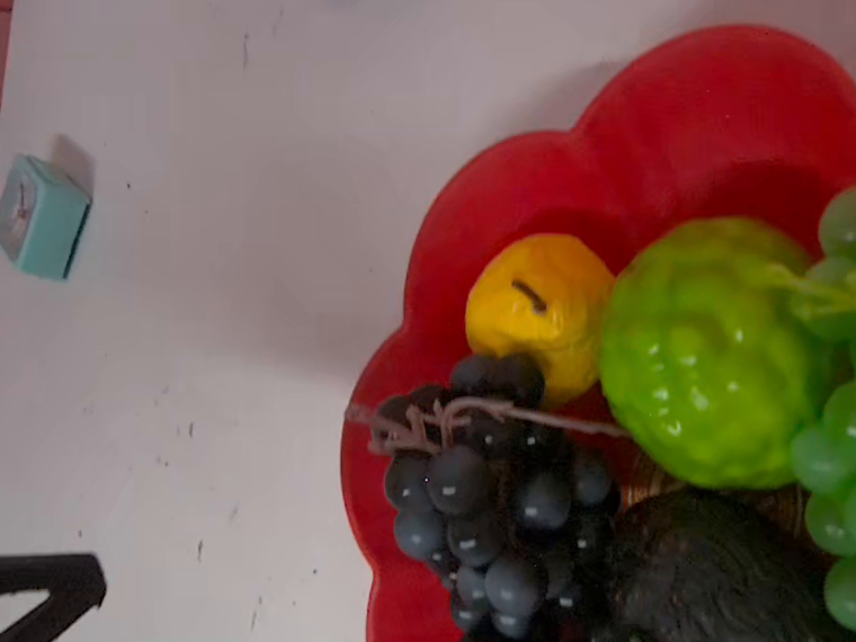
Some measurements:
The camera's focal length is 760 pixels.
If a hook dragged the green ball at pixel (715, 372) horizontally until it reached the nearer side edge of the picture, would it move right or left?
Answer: right
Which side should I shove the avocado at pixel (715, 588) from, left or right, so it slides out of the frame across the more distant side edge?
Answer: right
